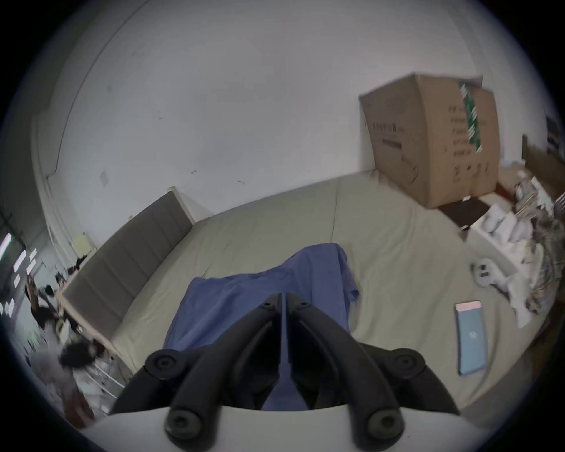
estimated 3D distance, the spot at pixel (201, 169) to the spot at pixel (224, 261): 32 in
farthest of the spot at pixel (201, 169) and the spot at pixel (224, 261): the spot at pixel (201, 169)
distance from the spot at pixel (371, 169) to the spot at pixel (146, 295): 61 in
